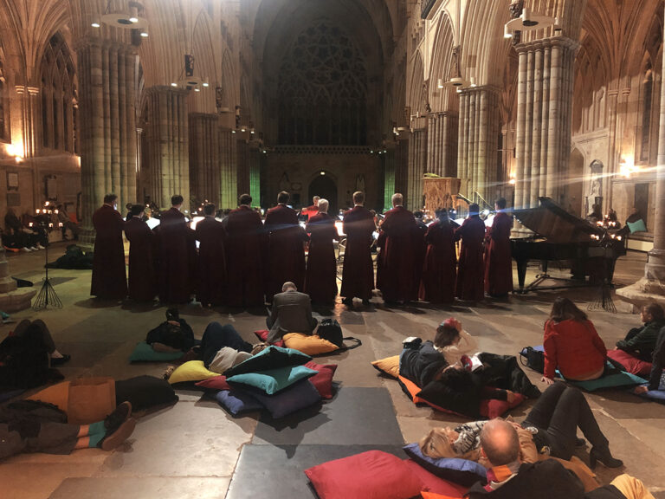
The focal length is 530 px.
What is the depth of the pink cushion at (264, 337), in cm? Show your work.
Opposite edges: (254, 334), (282, 337)
Physical size ~ 36.0 cm
Size in the image = sqrt((282 - 254)**2 + (337 - 334)**2) = 28 px
Distance from the camera = focal length * physical size / size in the image = 530 * 36.0 / 28 = 681.4 cm
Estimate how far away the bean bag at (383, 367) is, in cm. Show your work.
Opposite edges: (371, 363), (399, 363)
Physical size ~ 28.5 cm
Size in the image = 399 - 371 = 28 px
Distance from the camera = focal length * physical size / size in the image = 530 * 28.5 / 28 = 539.5 cm
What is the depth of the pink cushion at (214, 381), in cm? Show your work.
Opposite edges: (194, 384), (229, 385)
Physical size ~ 31.2 cm
Size in the image = sqrt((229 - 194)**2 + (385 - 384)**2) = 35 px
Distance from the camera = focal length * physical size / size in the image = 530 * 31.2 / 35 = 472.5 cm
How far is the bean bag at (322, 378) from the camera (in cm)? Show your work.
Opposite edges: (325, 364), (325, 399)
Physical size ~ 32.4 cm
Size in the image = 399 - 364 = 35 px
Distance from the camera = focal length * physical size / size in the image = 530 * 32.4 / 35 = 490.6 cm
